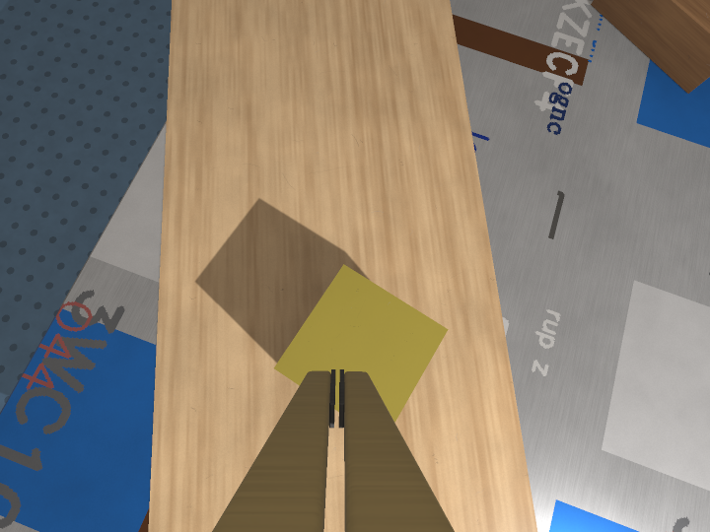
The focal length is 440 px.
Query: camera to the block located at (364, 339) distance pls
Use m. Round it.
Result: That's 0.22 m.
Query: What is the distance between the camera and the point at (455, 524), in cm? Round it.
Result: Estimated at 25 cm.
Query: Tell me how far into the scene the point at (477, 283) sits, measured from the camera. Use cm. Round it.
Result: I'd say 29 cm.
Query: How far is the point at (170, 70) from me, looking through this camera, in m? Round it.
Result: Its depth is about 0.32 m.
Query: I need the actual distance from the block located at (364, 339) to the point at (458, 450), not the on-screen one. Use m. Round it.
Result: 0.11 m or so.
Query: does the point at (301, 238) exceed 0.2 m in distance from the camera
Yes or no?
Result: yes
